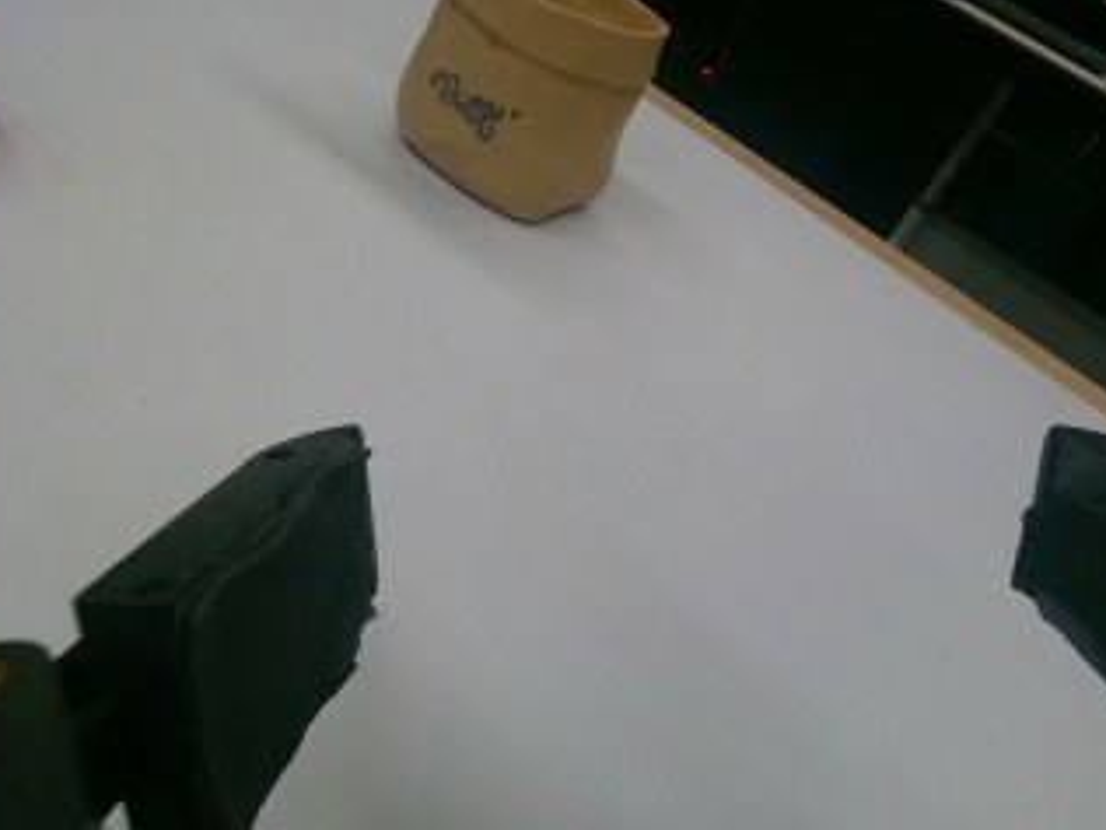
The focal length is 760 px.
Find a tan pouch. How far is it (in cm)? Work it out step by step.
Position in the image: (530, 68)
Opposite edges: (421, 41), (620, 127)
Size in the image = √((620 - 421)² + (127 - 41)²) = 217 px
Physical size ≈ 7.6 cm
Distance = focal length · physical size / size in the image = 760 · 7.6 / 217 = 26.6 cm
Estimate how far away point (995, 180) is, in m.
1.578
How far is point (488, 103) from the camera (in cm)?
26.1
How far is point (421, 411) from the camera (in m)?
0.196
